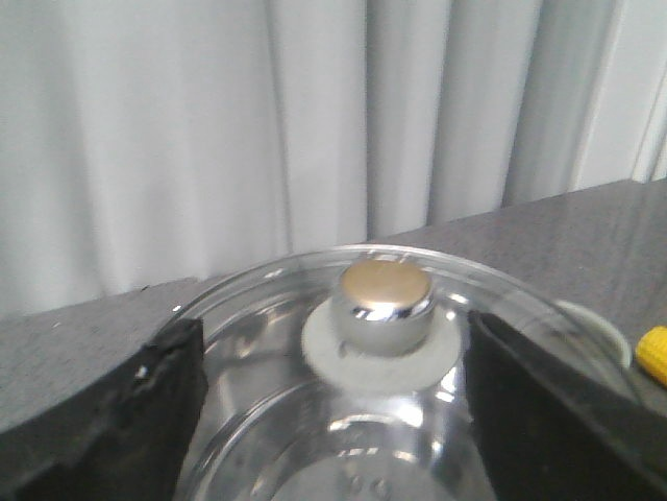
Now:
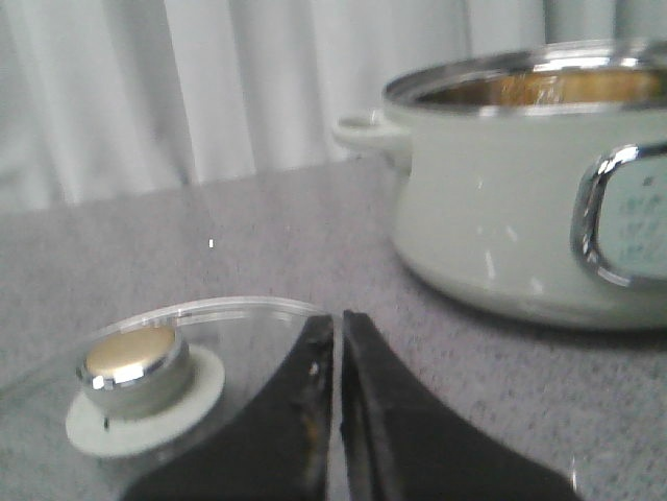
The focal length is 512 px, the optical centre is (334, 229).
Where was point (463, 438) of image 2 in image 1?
on the gripper
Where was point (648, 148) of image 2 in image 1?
out of view
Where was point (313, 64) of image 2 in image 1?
[77, 165]
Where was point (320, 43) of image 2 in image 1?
[85, 142]
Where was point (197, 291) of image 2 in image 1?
out of view
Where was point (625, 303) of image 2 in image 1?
out of view
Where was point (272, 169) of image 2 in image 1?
[22, 293]
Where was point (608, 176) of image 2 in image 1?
out of view
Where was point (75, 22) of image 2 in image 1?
out of view
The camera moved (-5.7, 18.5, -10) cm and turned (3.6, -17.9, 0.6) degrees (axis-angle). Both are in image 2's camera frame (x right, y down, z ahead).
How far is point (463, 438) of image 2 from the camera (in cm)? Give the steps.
Same point in image 1: it moves with the camera, so can't triangulate
Depth ≈ 6.5 cm
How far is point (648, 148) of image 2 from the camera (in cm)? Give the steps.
Same point in image 1: out of view, so can't triangulate
Depth ≈ 22.3 cm
